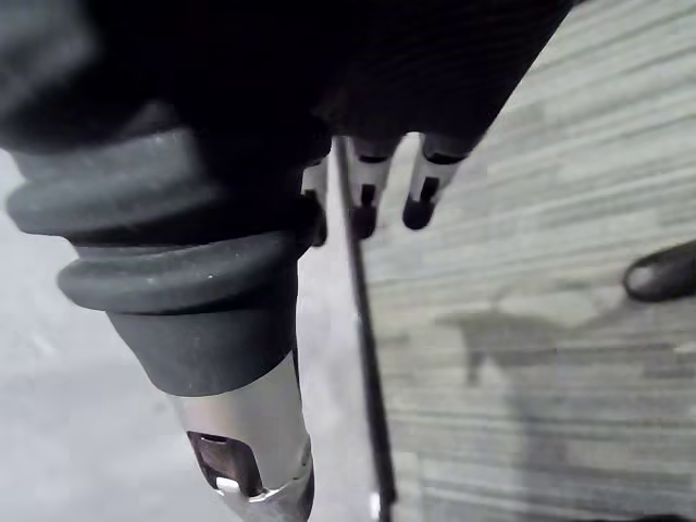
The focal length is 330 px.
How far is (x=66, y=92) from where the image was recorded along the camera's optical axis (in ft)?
0.138

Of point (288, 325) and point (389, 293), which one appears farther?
point (389, 293)

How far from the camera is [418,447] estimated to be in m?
0.605

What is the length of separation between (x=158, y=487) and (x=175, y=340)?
0.300 m

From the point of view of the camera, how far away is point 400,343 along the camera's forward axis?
63.6 centimetres

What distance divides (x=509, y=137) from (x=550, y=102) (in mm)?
73

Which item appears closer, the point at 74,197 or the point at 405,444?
the point at 74,197

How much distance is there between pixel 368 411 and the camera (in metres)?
0.583

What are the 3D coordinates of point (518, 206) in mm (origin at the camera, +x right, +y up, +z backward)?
(285, 114, -532)

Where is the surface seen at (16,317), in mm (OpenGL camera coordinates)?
(-224, -28, -222)

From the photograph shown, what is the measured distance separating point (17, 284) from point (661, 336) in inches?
26.91

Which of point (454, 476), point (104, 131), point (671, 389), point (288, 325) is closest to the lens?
point (104, 131)

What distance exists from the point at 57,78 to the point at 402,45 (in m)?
0.059

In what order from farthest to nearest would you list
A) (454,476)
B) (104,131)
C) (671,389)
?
(454,476)
(671,389)
(104,131)

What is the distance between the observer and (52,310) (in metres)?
0.240

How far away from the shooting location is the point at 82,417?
0.798 feet

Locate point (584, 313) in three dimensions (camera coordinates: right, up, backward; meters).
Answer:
(0.352, -0.054, -0.478)

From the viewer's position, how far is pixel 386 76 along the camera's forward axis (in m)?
0.073

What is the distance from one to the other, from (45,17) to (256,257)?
0.140 ft

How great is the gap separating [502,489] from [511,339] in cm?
23.9

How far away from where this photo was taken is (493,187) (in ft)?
1.817

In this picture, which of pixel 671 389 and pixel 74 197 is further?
pixel 671 389

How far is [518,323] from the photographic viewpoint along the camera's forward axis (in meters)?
0.526
